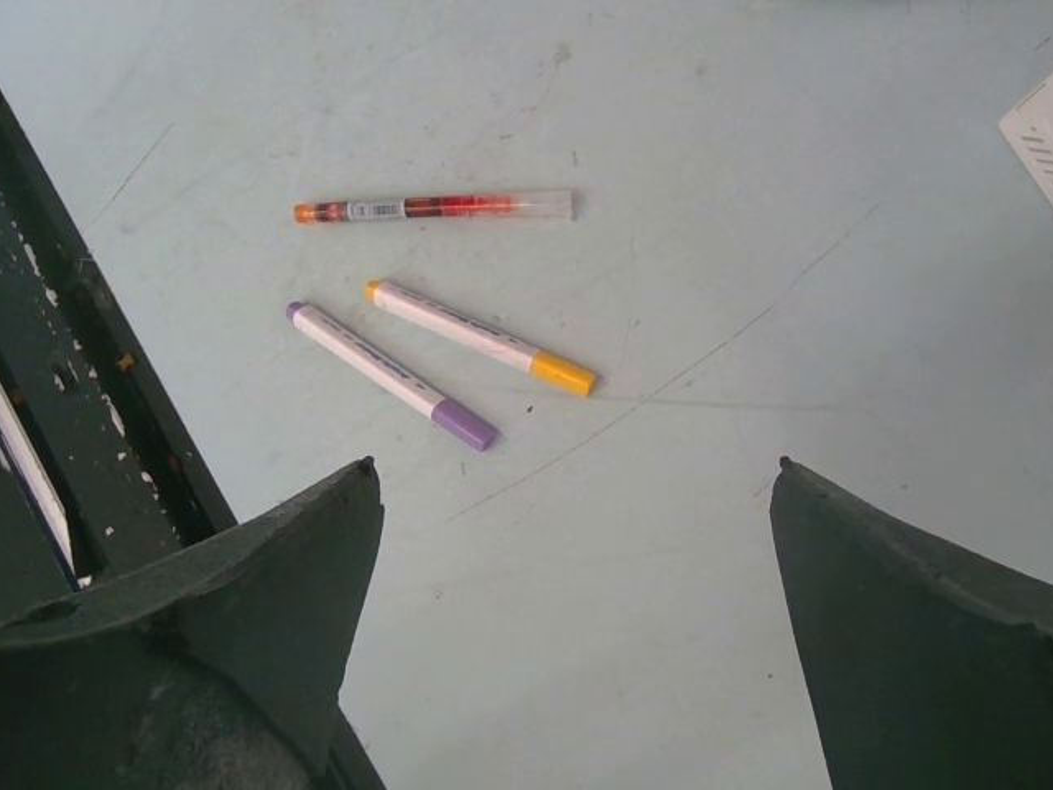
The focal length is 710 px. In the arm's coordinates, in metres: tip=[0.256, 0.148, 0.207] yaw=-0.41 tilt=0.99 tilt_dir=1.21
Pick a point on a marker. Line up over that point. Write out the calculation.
Marker: pixel (306, 316)
Spot straight below the gripper: (607, 467)
Offset right in the picture ≈ -0.150 m
Offset up in the picture ≈ 0.073 m
Picture right, in the arm's axes = (cos(yaw), sin(yaw)) = (cos(-0.41), sin(-0.41)) = (0.917, -0.399)
Picture up, in the arm's axes = (-sin(yaw), cos(yaw)) = (0.399, 0.917)
Move = offset right · picture right + offset up · picture up = -0.150 · (0.917, -0.399) + 0.073 · (0.399, 0.917) = (-0.108, 0.127) m
Goal = tip + move = (0.256, 0.148) + (-0.108, 0.127) = (0.148, 0.275) m
Length of the move = √((-0.108)² + 0.127²) = 0.167 m
Already lined up (within 0.02 m)? 0.167 ≥ 0.02, so no
